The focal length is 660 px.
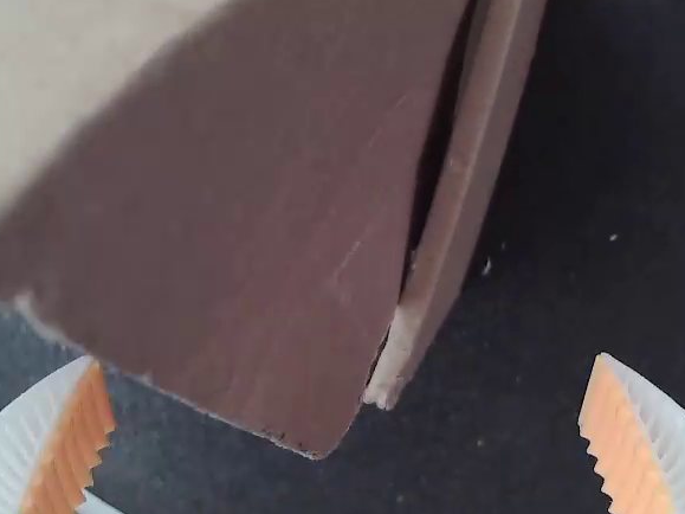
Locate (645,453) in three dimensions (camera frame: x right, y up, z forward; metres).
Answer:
(0.054, -0.035, 0.100)

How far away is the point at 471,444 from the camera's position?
23.3cm

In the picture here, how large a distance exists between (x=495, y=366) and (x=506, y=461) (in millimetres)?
40

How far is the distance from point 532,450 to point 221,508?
14.8 cm

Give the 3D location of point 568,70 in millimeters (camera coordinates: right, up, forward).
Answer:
(73, 61, 191)

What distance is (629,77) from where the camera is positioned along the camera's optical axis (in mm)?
184

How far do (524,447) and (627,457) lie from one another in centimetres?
12.6

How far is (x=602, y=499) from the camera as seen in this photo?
0.22 m

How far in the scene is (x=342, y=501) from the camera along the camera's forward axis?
25.9cm

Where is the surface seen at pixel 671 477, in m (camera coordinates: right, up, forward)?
(0.057, -0.037, 0.092)

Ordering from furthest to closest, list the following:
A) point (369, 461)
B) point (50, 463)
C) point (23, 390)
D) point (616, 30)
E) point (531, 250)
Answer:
point (23, 390) → point (369, 461) → point (531, 250) → point (616, 30) → point (50, 463)

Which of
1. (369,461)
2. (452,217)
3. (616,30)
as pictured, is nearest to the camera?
(452,217)

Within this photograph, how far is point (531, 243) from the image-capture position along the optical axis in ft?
0.69

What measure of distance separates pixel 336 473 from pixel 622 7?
210 millimetres

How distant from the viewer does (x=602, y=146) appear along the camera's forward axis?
193mm

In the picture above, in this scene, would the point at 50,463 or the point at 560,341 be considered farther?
the point at 560,341

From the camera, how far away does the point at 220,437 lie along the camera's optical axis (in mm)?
272

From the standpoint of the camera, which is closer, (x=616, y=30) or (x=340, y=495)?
(x=616, y=30)

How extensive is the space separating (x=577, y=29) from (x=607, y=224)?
0.214ft

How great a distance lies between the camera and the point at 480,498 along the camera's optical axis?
0.777 ft

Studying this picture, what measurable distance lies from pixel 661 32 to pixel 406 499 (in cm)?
20.3

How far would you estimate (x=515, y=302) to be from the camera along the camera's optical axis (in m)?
0.22

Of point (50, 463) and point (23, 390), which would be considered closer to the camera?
point (50, 463)
